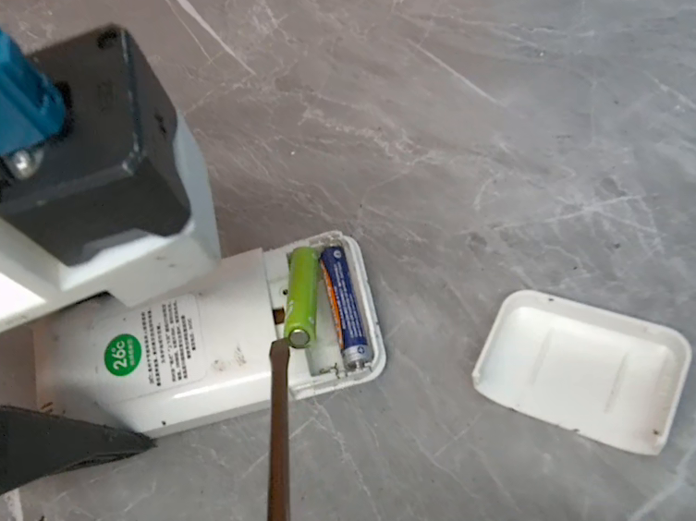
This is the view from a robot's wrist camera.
To guide a person at the camera from the green battery at pixel (306, 261) to the battery lid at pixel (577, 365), do I say go left or right? Format: JSON
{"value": "right"}
If a caption for this image read 'the green battery at pixel (306, 261) is on the right, the battery lid is on the left', would the caption contain an error? Format: JSON
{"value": "yes"}
